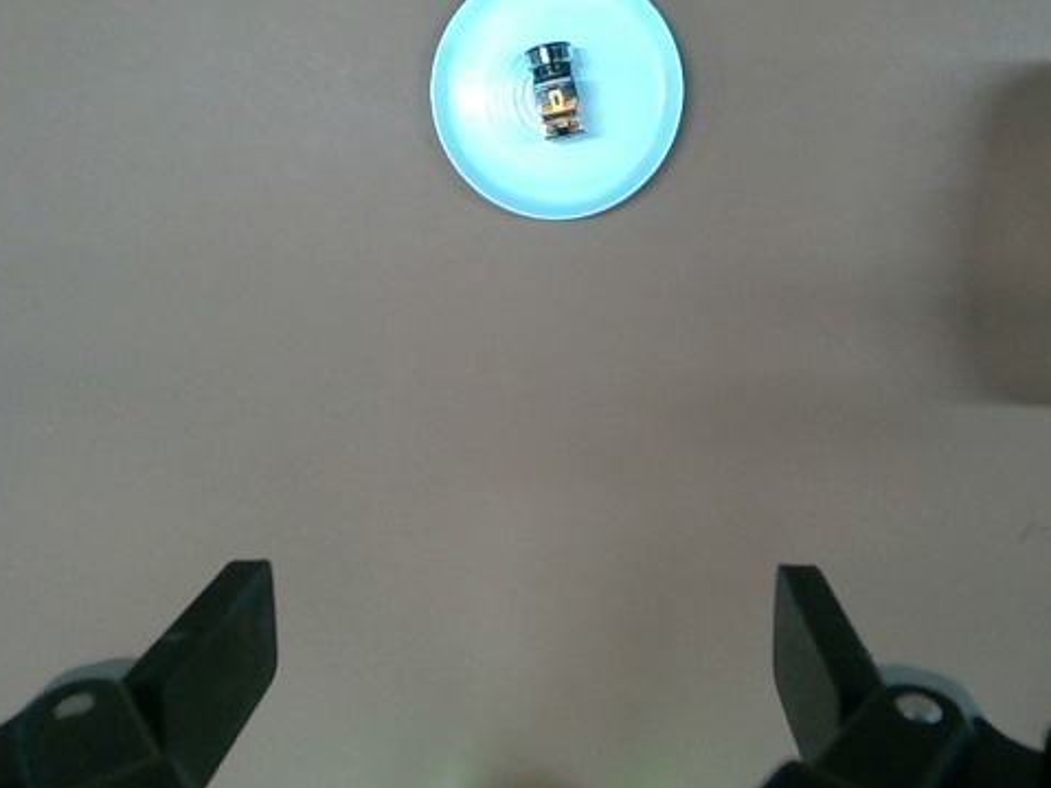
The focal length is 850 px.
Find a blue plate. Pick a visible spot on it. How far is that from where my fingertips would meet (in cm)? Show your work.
Where the fingertips would meet: at (524, 612), depth: about 16.4 cm
Blue plate: at (578, 176), depth: about 64.1 cm
Ahead = object depth - fingertip depth = 64.1 - 16.4 = 47.7 cm
Right of the fingertips: about 1.1 cm
Down from the fingertips: about -14.8 cm
Total distance = sqrt(ahead^2 + right^2 + down^2) = sqrt(47.7^2 + 1.1^2 + (-14.8)^2) = 50.0 cm
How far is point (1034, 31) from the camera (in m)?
0.614
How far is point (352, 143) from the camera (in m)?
0.652
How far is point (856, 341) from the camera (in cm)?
65.2
